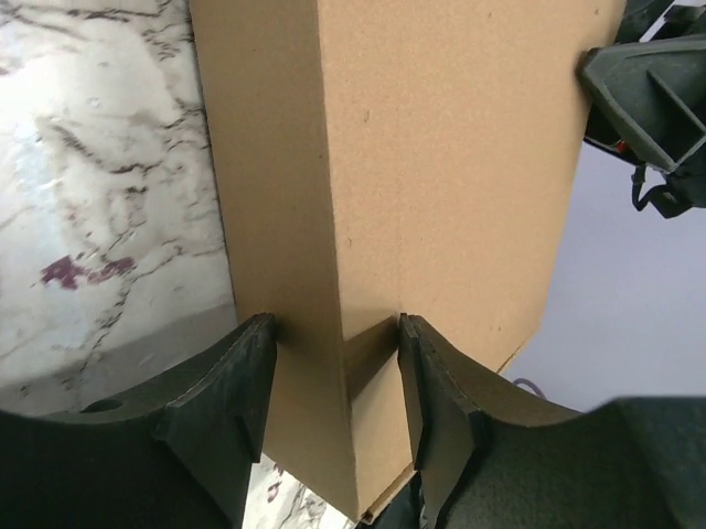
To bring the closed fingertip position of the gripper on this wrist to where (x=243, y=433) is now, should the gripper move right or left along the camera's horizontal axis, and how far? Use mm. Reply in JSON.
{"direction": "left", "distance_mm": 23}

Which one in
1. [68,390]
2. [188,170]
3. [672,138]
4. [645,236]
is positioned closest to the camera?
[68,390]

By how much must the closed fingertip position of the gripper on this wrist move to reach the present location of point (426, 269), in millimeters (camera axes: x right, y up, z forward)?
(31, 19, 4)

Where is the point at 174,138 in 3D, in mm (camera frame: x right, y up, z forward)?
(-59, 43, 140)

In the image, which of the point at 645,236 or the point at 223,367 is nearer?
the point at 223,367

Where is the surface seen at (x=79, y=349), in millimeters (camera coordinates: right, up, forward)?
(-77, -22, 119)

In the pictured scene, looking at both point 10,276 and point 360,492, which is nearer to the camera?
point 10,276

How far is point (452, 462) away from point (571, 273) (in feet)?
2.073

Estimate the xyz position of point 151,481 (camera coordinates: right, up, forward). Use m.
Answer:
(-0.031, -0.032, 0.064)

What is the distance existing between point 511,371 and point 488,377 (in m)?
0.692

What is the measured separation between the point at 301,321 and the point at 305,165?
49 millimetres

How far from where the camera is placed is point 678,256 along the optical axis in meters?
0.566

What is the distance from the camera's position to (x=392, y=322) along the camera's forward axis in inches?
5.66

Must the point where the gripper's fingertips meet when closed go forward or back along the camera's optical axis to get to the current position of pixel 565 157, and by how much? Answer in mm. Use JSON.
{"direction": "forward", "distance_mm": 96}

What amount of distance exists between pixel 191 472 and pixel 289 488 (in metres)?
0.152

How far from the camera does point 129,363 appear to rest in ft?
0.436

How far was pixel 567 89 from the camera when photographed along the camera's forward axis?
0.715ft

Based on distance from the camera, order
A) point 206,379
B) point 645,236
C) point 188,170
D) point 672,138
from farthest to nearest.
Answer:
point 645,236, point 672,138, point 188,170, point 206,379

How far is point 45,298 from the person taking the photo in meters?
0.111

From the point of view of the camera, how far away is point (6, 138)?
0.330ft

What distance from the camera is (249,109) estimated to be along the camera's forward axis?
123mm

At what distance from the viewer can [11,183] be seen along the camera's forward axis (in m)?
0.102

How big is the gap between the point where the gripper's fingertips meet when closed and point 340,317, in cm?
2.6

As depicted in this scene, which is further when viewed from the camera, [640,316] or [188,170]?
[640,316]

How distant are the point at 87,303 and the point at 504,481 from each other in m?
0.116

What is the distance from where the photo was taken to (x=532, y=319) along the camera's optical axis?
274 mm

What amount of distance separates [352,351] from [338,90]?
0.237 feet
